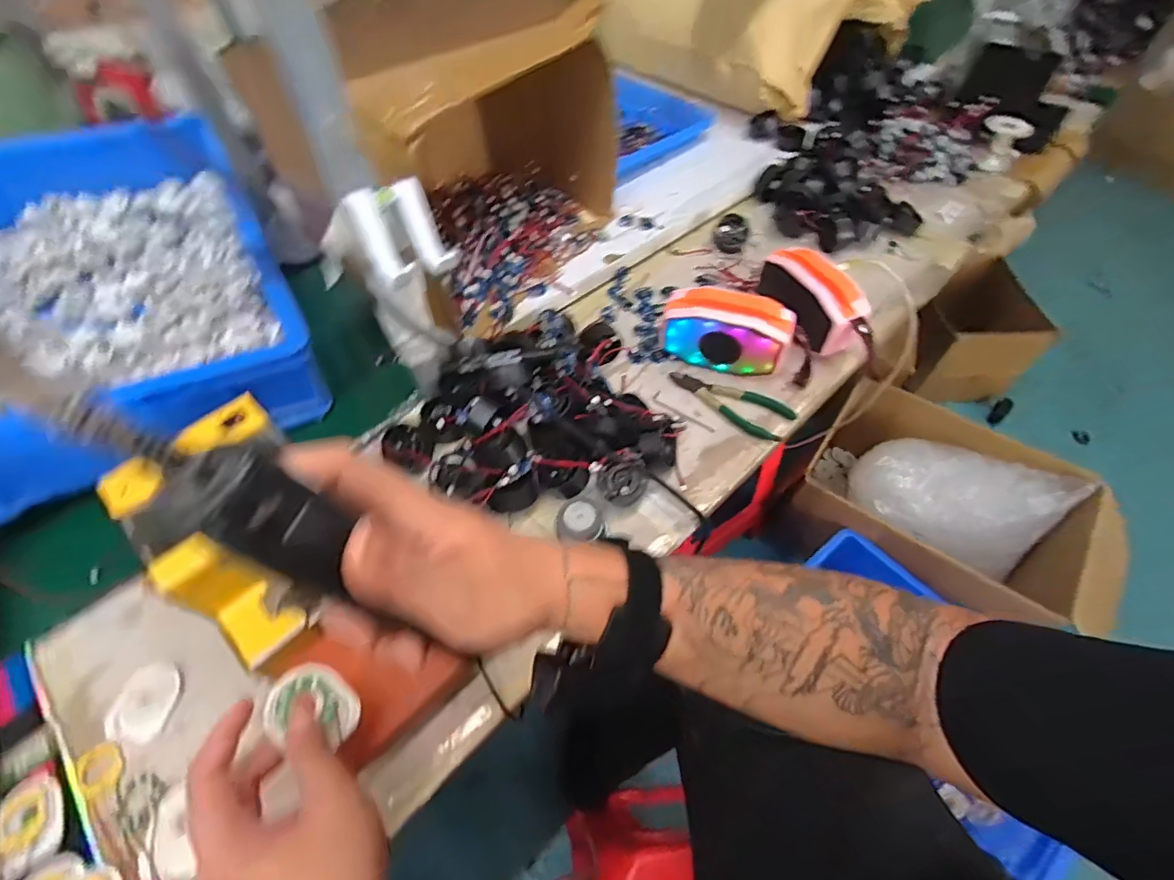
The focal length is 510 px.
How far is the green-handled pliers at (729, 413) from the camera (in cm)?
61.2
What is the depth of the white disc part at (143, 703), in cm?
44.3
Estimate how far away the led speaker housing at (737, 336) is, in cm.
62.2
